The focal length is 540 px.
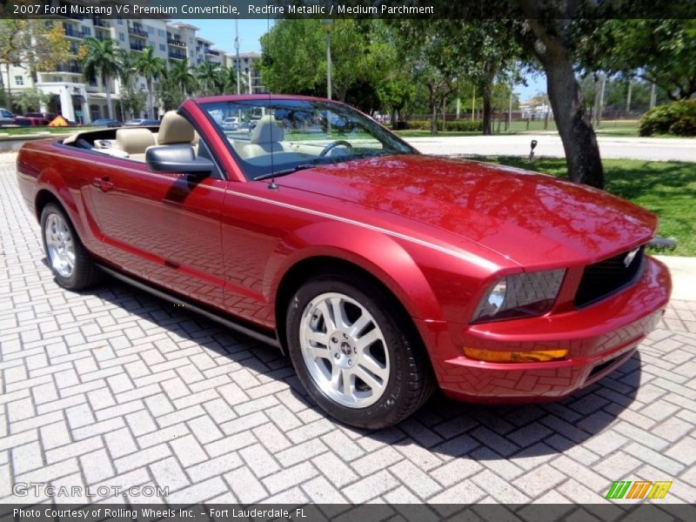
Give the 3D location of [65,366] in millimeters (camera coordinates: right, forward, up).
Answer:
(-1862, 3568, -697)

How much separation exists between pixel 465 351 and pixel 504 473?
2.15 feet

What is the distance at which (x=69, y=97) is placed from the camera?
7300 centimetres

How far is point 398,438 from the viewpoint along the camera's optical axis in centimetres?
274

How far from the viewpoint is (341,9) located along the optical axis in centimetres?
972

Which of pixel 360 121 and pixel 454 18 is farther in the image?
pixel 454 18

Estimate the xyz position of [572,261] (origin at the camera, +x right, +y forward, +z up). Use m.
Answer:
(0.95, 2.29, 0.00)

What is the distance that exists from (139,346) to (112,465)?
1393 mm

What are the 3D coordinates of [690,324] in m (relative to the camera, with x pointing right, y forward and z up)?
(2.58, 4.07, -0.48)

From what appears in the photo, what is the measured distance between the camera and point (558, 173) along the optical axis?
1083 centimetres

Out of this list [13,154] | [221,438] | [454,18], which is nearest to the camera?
[221,438]

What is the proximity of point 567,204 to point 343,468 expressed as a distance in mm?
1784

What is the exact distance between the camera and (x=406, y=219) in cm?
249

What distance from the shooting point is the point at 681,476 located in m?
2.43

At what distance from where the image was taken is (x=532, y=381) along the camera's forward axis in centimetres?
226

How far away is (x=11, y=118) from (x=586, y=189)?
173ft

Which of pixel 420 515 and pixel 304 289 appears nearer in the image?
pixel 420 515

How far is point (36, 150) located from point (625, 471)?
17.7 ft

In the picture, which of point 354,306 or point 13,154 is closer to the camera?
point 354,306

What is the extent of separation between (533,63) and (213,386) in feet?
49.7

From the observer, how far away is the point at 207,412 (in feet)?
9.78

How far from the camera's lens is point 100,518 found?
222 cm

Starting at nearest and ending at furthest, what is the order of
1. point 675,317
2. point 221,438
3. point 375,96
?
point 221,438 < point 675,317 < point 375,96
